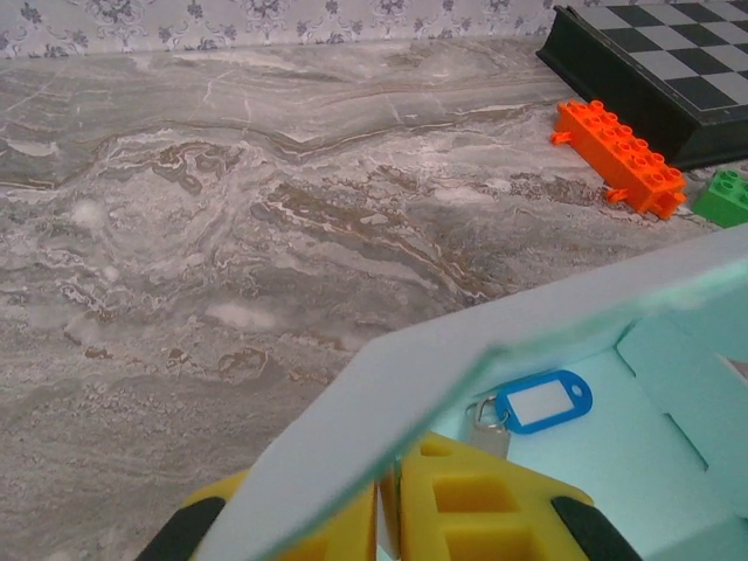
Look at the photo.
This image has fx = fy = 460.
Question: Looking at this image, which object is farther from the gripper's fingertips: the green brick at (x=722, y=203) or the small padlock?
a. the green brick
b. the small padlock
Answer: a. the green brick

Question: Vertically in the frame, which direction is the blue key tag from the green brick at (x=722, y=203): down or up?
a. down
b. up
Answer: a. down

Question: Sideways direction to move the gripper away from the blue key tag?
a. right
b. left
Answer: b. left

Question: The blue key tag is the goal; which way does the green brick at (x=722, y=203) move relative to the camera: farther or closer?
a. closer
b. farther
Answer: a. closer

